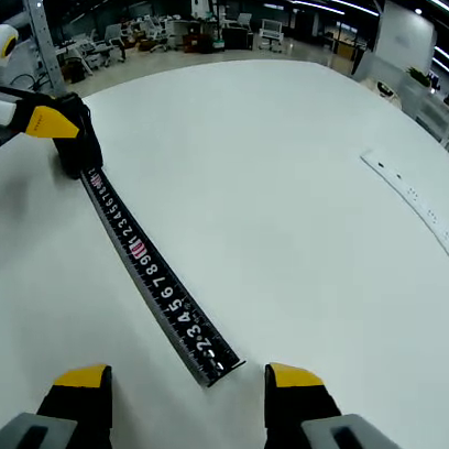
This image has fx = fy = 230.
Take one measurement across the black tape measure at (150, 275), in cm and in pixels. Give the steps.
Real size ≈ 2.7 cm
Endpoints: (137, 285), (167, 263)
Size in the image = sqrt((167 - 137)^2 + (285 - 263)^2) = 37 px
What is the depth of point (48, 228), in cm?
19.9
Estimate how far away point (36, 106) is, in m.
0.138
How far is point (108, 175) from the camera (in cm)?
23.0
